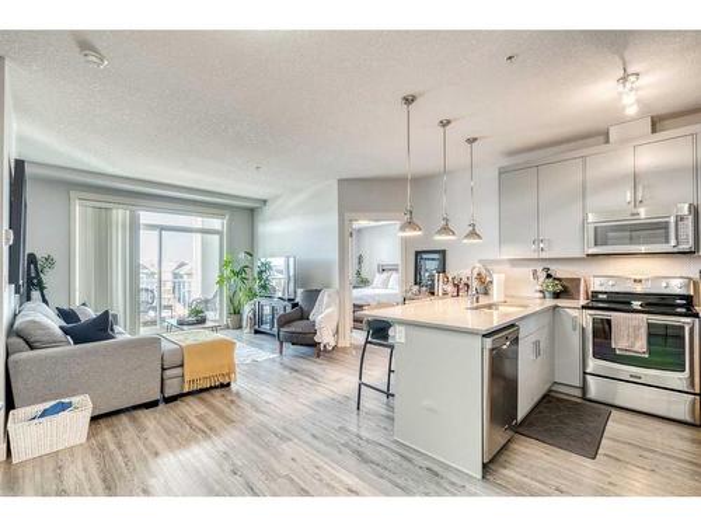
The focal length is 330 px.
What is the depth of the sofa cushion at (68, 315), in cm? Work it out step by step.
Edges: (55, 307), (81, 321)
Actual size: about 33.2 cm
Size in pixels = sqrt((81 - 55)^2 + (321 - 307)^2) = 30 px
Distance from the camera = focal length * actual size / size in pixels = 330 * 33.2 / 30 = 365.2 cm
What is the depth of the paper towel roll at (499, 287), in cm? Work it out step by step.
Edges: (498, 273), (498, 301)
Actual size: about 31.6 cm
Size in pixels = 301 - 273 = 28 px
Distance from the camera = focal length * actual size / size in pixels = 330 * 31.6 / 28 = 372.4 cm
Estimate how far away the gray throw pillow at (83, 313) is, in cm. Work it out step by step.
Edges: (71, 307), (95, 315)
Actual size: about 32.2 cm
Size in pixels = sqrt((95 - 71)^2 + (315 - 307)^2) = 25 px
Distance from the camera = focal length * actual size / size in pixels = 330 * 32.2 / 25 = 425.0 cm
